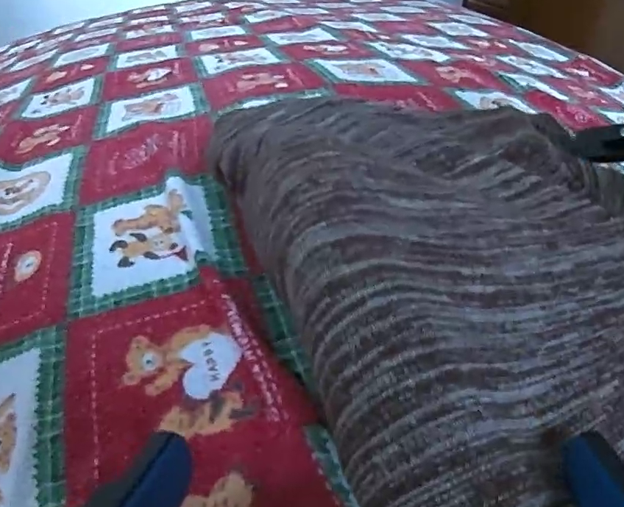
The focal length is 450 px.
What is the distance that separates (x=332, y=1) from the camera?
897 mm

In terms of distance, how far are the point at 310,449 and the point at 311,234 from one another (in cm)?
6.5

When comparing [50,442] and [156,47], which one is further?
[156,47]

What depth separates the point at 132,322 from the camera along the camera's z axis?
0.169 metres

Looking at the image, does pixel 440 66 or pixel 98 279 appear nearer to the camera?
pixel 98 279

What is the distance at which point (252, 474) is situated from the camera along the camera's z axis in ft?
0.391

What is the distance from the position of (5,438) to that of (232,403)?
0.290ft

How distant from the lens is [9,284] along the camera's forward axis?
0.187 meters

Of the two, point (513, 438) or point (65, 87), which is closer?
point (513, 438)

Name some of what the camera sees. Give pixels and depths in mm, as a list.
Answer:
- brown striped knit garment (461, 313): 117 mm
- red patterned bedspread (19, 277): 191 mm

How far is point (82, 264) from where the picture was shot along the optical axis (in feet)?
0.650

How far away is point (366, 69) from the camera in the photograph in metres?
0.397

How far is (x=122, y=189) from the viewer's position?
25.1 centimetres

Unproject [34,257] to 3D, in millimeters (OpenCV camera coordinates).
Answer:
(-145, -2, 202)

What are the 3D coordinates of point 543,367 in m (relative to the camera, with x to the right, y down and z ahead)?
(0.063, 0.031, 0.109)

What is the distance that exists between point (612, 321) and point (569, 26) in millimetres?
2596

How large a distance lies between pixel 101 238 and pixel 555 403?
8.30 inches

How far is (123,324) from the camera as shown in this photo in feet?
0.554
